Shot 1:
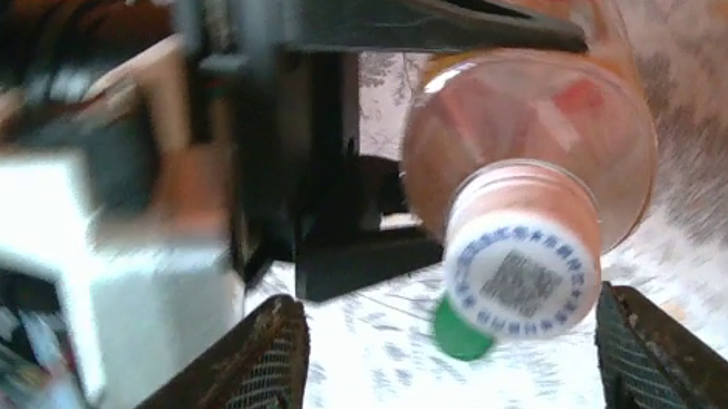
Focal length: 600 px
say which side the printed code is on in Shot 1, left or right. Right.
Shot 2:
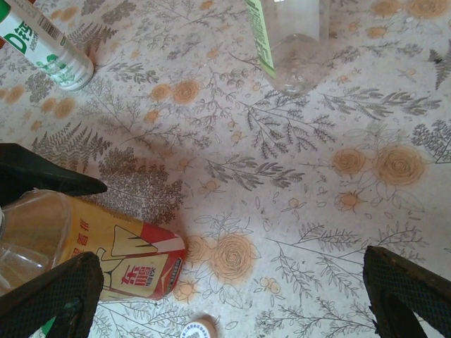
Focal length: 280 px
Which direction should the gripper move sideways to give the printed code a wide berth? Right.
